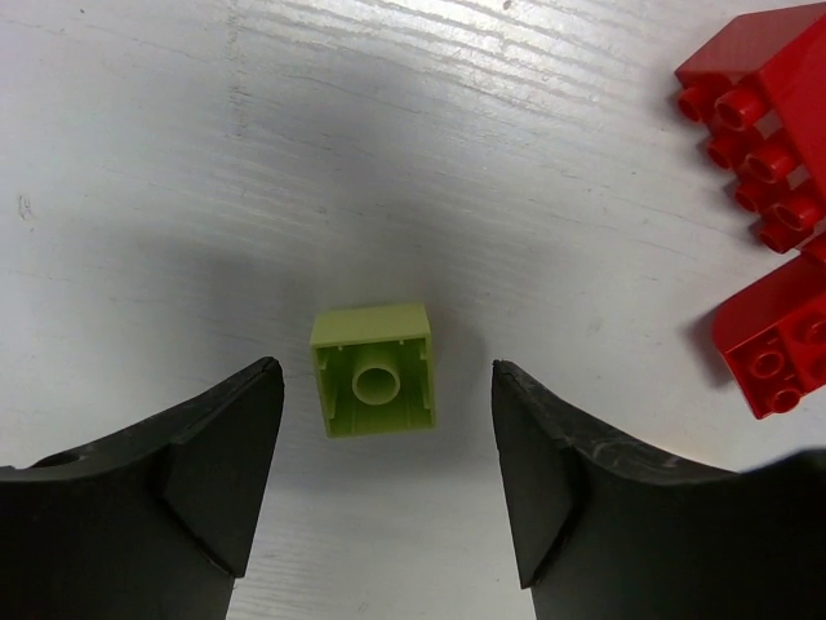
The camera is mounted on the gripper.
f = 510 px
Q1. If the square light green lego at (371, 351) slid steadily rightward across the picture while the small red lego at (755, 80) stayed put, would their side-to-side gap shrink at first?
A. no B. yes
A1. B. yes

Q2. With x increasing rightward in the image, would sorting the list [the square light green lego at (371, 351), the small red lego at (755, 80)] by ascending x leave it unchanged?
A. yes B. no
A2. A. yes

